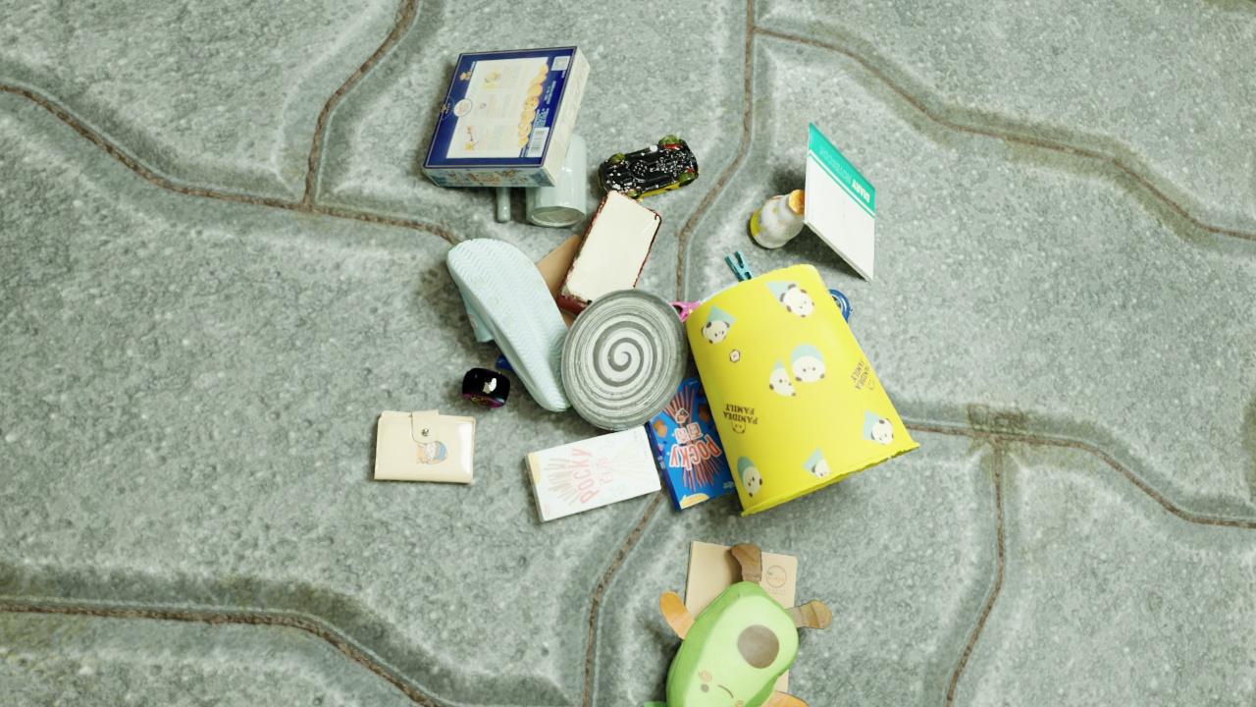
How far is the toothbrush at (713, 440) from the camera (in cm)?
119.0
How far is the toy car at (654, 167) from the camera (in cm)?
123.5
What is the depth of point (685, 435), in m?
1.152
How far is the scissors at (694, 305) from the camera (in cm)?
122.6
